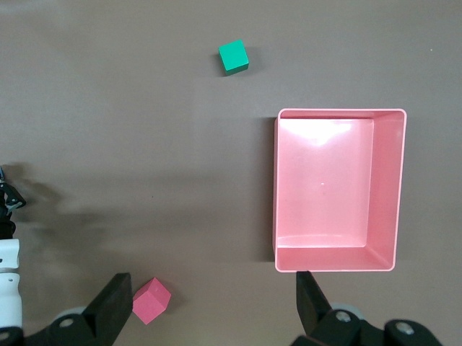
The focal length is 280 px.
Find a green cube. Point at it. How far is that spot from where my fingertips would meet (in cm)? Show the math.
Where the fingertips would meet: at (214, 275), depth ≈ 16.4 cm
Green cube: at (233, 54), depth ≈ 54.8 cm
Forward = object depth - fingertip depth = 54.8 - 16.4 = 38.4 cm
Right of the fingertips ≈ 1.2 cm
Down from the fingertips ≈ -29.6 cm
Straight-line distance = √(forward² + right² + down²) = √(38.4² + 1.2² + (-29.6)²) = 48.5 cm
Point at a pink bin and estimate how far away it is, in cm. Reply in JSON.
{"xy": [339, 156], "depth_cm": 62.2}
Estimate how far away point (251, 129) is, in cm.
61.7
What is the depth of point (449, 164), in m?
0.622
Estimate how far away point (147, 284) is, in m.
0.641
